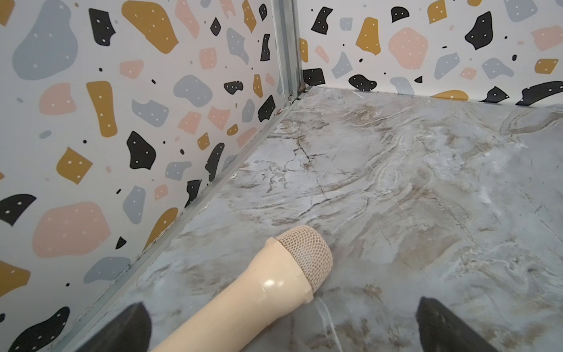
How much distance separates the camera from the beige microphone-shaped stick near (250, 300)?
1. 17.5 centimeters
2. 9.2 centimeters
1
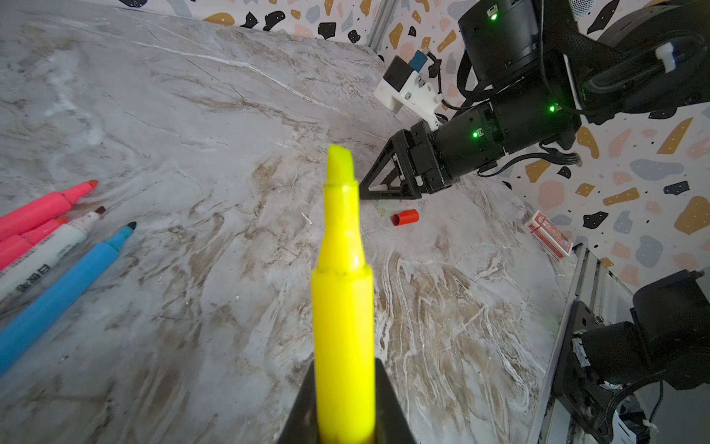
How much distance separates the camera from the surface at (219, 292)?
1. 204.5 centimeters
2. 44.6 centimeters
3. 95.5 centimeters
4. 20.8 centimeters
4
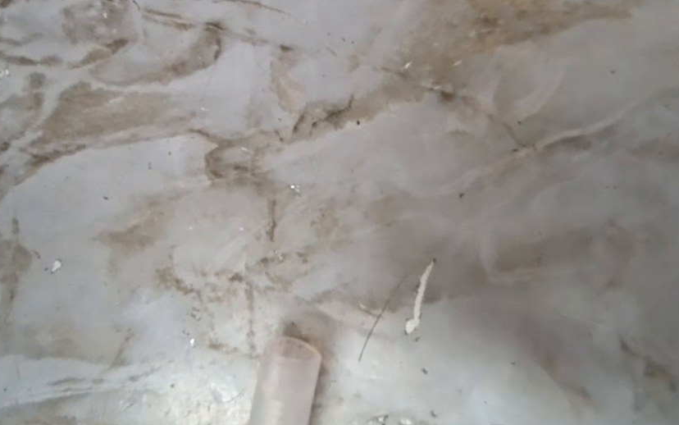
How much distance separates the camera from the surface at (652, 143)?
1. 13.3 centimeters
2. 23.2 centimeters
1
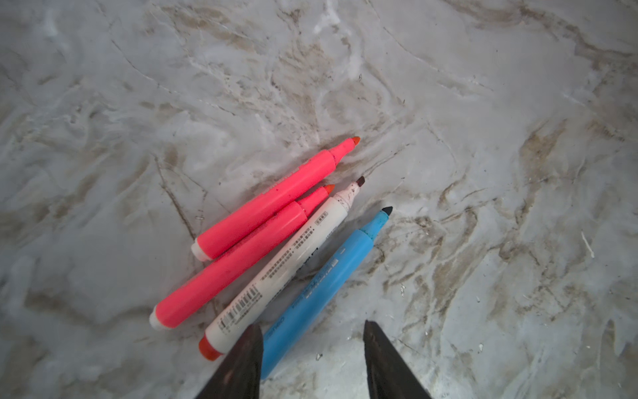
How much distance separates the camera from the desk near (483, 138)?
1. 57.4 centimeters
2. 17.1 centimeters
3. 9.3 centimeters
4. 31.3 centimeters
2
